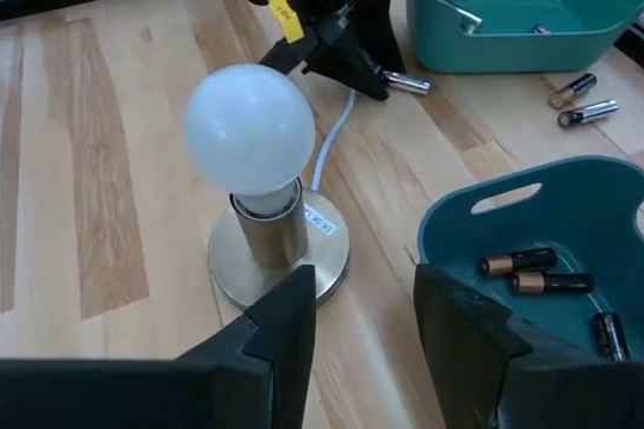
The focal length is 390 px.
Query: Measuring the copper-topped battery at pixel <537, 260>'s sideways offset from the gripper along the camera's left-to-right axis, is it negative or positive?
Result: positive
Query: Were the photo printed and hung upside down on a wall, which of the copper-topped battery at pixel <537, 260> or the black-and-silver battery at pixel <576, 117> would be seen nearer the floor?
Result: the black-and-silver battery
